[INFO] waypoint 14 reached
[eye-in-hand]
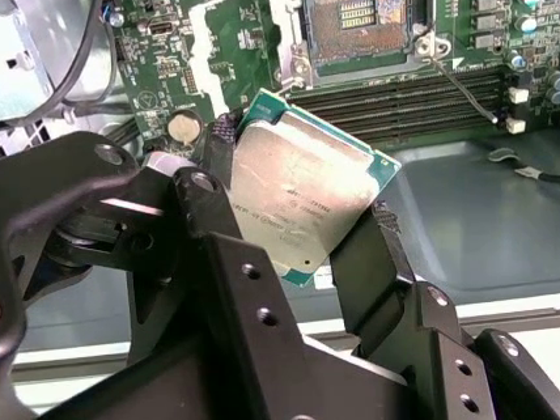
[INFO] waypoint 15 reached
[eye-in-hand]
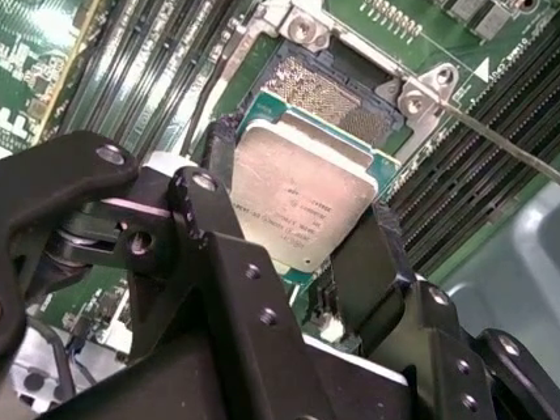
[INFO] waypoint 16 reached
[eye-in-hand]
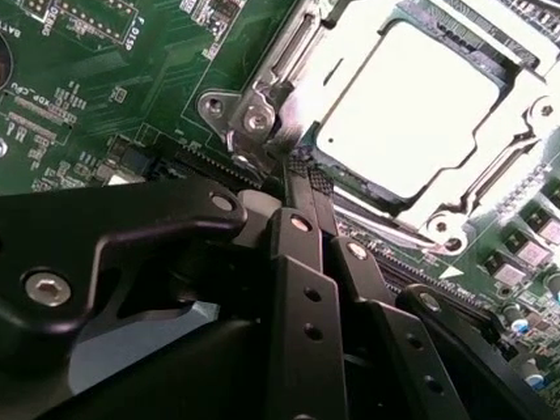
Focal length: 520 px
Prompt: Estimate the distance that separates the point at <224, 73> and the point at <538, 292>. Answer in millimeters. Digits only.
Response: 139

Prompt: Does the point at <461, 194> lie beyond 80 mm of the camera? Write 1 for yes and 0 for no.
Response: 1

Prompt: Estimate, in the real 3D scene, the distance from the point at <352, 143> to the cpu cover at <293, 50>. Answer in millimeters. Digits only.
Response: 32

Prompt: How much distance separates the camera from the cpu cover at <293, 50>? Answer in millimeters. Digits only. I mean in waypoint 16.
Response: 140

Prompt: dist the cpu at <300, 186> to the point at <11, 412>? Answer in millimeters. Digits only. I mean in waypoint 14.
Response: 101

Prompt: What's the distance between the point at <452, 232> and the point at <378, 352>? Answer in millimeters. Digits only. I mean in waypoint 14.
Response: 172

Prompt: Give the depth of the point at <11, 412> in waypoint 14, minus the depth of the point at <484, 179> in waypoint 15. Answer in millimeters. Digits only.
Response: -134

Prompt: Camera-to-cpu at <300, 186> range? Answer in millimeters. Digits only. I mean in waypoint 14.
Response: 150

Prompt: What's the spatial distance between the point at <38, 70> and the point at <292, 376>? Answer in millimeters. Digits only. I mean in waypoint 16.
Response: 120

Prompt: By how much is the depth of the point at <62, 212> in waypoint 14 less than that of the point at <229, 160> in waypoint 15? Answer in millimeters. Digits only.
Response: 45

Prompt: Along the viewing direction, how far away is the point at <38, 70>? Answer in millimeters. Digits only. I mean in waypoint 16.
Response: 146

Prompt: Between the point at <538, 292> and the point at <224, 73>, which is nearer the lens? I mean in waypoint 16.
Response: point at <224, 73>

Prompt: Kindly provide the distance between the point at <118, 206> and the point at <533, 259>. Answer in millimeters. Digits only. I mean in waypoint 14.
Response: 215

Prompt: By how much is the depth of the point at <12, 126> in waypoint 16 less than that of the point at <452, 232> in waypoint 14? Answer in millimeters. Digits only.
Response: 122

